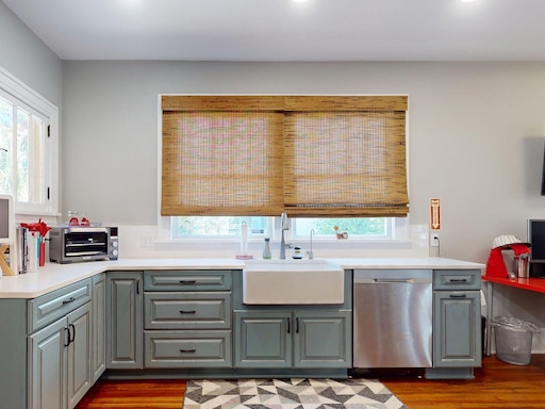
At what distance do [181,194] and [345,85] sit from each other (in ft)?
5.87

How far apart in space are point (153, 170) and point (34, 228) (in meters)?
1.11

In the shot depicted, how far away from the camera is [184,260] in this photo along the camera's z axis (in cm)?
298

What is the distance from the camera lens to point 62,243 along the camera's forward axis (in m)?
2.69

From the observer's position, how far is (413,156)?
3.34 m

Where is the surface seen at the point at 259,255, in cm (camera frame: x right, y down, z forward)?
(-12, 46, 327)

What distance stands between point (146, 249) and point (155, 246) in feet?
0.30

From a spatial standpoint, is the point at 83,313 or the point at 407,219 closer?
the point at 83,313

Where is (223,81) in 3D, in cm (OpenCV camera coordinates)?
(-45, -111, 335)

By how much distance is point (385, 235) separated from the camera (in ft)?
11.0

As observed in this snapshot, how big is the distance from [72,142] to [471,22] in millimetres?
3414

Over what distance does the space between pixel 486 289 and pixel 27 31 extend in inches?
171

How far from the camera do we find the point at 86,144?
331 cm

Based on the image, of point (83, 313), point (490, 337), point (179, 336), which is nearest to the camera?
point (83, 313)

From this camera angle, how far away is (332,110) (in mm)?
3322

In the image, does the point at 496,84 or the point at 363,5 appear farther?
the point at 496,84

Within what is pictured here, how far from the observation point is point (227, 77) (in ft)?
11.0

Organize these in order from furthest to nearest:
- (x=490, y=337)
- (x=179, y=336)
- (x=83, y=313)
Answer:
(x=490, y=337) → (x=179, y=336) → (x=83, y=313)

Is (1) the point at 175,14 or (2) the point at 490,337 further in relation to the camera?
(2) the point at 490,337

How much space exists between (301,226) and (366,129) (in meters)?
1.06

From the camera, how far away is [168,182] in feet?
10.7

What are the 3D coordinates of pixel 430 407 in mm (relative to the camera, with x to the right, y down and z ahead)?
(1030, 1322, 2294)

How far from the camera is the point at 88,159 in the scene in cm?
331
